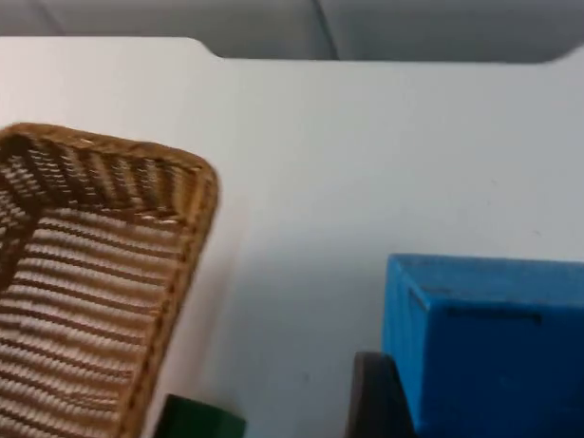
Seen from the camera, the spot at pixel column 204, row 263 lies at a depth of 54.2cm.
The z-distance from the camera to the spot at pixel column 463, row 44 is 62.1cm.
A straight line from the spot at pixel column 463, row 44 to the spot at pixel column 509, row 329 would be 58.7cm long.
The distance from the camera to the spot at pixel column 285, row 66 minus the distance to the spot at pixel column 300, row 214 comes out to 9.3cm.
A straight line from the spot at pixel column 212, row 76 to the spot at pixel column 285, row 66 would be 8.6cm long.
